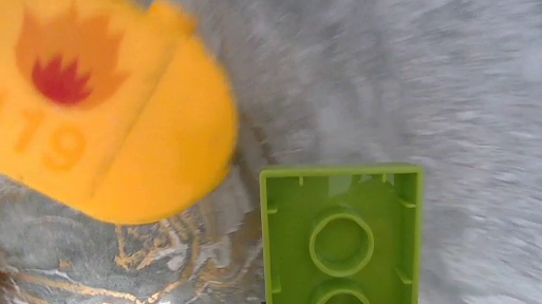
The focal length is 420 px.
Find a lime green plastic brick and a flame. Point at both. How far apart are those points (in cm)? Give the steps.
Lime green plastic brick: pixel (341, 227), depth ≈ 8.6 cm
Flame: pixel (67, 53), depth ≈ 7.4 cm
Offset across the image ≈ 6.0 cm
Depth offset = 8.6 − 7.4 = 1.2 cm
Total distance = √(offset across the image² + depth offset²) = √(6.0² + 1.2²) = 6.1 cm
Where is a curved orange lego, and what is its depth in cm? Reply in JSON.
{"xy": [113, 114], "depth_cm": 7.6}
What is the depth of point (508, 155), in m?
0.12
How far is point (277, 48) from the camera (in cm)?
11.1
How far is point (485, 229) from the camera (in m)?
0.12
